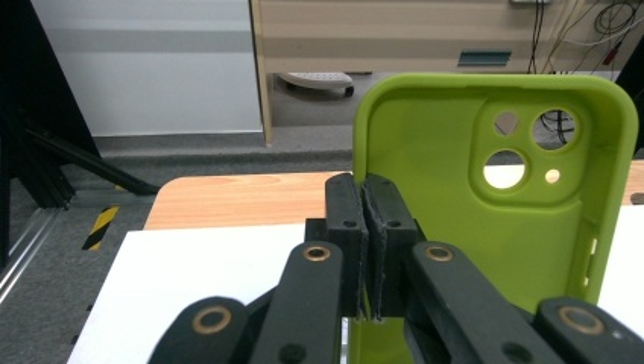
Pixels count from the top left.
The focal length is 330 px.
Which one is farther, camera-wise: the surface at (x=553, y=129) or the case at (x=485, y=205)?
the surface at (x=553, y=129)
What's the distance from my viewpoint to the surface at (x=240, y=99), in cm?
130.7 cm
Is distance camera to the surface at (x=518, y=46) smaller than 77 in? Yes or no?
yes
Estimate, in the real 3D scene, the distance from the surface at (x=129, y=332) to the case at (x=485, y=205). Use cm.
23.6 cm
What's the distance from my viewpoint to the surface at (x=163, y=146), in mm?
1417 mm
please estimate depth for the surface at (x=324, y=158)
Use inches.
55.3 in
